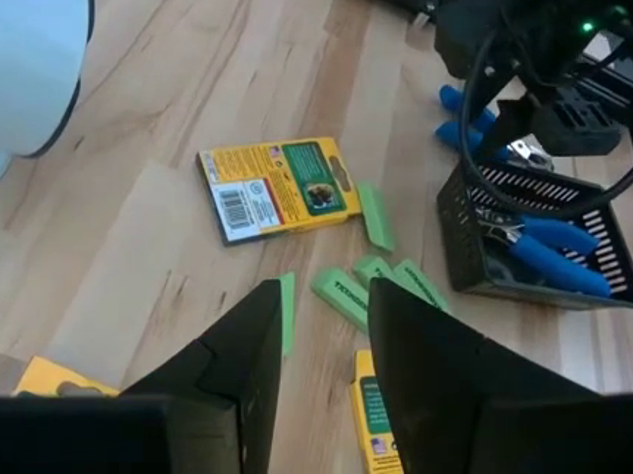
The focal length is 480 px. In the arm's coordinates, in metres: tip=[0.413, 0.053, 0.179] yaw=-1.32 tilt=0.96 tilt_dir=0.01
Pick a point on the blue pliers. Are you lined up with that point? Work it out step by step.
Blue pliers: at (533, 237)
Where the gripper would land, going straight down: (194, 424)
Error right in the picture ≈ 0.260 m
Error up in the picture ≈ 0.154 m
Picture right, in the arm's axes = (cos(yaw), sin(yaw)) = (cos(-1.32), sin(-1.32)) = (0.248, -0.969)
Picture up, in the arm's axes = (-sin(yaw), cos(yaw)) = (0.969, 0.248)
Move = error right × picture right + error up × picture up = 0.260 × (0.248, -0.969) + 0.154 × (0.969, 0.248) = (0.214, -0.214) m
Target = tip + move = (0.413, 0.053) + (0.214, -0.214) = (0.627, -0.161) m
Length of the move = √(0.214² + (-0.214)²) = 0.303 m
Lined up (within 0.02 m)? 0.303 ≥ 0.02, so no
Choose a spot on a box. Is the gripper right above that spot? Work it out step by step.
Box: at (281, 190)
Where the gripper would land, going straight down: (194, 424)
Error right in the picture ≈ 0.043 m
Error up in the picture ≈ 0.159 m
Picture right, in the arm's axes = (cos(yaw), sin(yaw)) = (cos(-1.32), sin(-1.32)) = (0.248, -0.969)
Picture up, in the arm's axes = (-sin(yaw), cos(yaw)) = (0.969, 0.248)
Move = error right × picture right + error up × picture up = 0.043 × (0.248, -0.969) + 0.159 × (0.969, 0.248) = (0.165, -0.002) m
Target = tip + move = (0.413, 0.053) + (0.165, -0.002) = (0.578, 0.051) m
Length of the move = √(0.165² + (-0.002)²) = 0.165 m
Lined up (within 0.02 m)? 0.165 ≥ 0.02, so no
